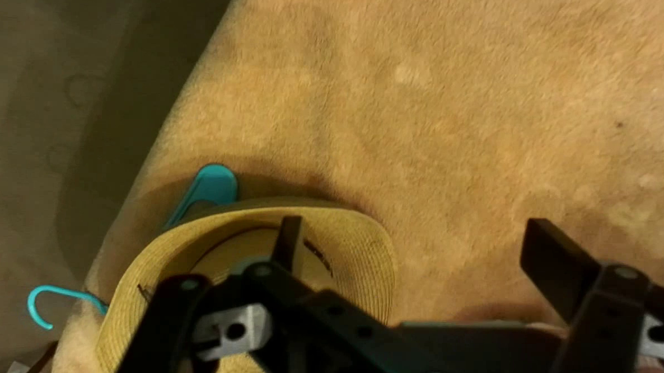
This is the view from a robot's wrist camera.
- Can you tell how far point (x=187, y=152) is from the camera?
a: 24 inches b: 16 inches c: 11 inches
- b
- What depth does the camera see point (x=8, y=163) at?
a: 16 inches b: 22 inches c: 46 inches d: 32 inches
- c
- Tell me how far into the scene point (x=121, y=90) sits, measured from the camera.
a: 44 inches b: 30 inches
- a
